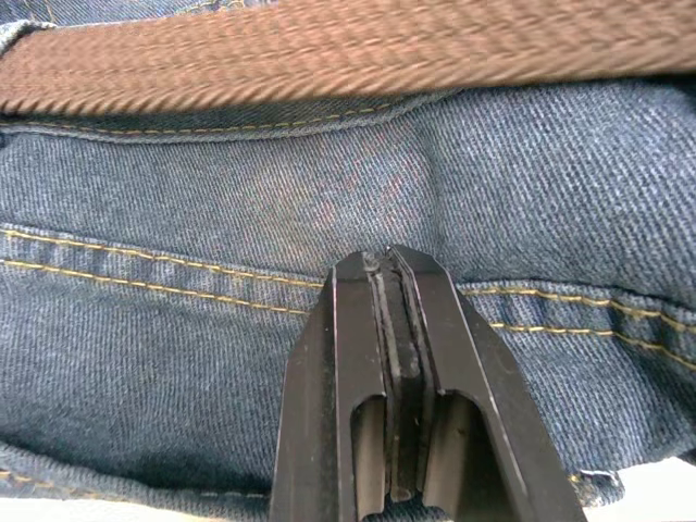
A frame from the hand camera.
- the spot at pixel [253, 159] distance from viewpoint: 10.3 cm
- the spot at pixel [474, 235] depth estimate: 8.7 cm
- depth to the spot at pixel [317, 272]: 9.7 cm
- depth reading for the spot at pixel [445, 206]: 9.1 cm
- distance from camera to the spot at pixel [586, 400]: 8.1 cm
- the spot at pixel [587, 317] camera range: 8.1 cm
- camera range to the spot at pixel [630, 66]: 7.4 cm
